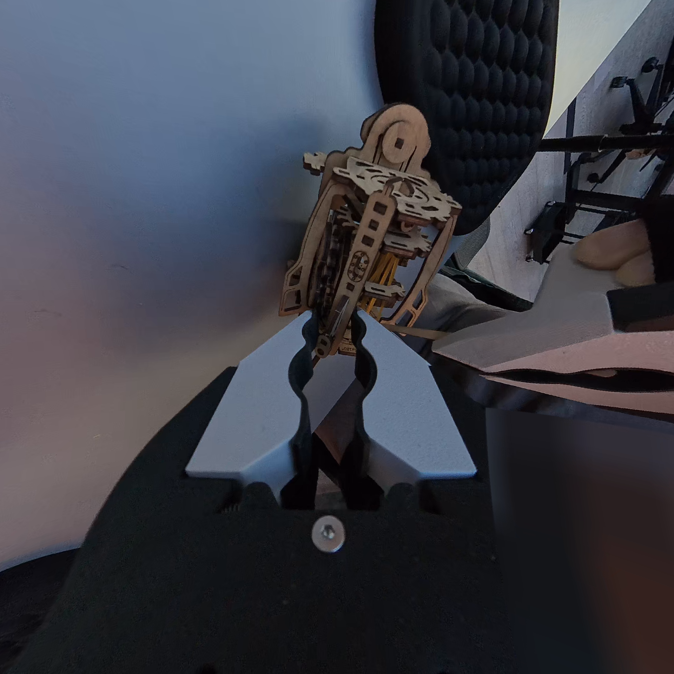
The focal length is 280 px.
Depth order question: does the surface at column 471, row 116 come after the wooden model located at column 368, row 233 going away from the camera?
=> Yes
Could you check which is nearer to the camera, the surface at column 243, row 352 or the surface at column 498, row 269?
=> The surface at column 243, row 352 is closer.
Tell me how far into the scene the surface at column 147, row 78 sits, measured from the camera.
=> The camera is 10.1cm from the surface at column 147, row 78.
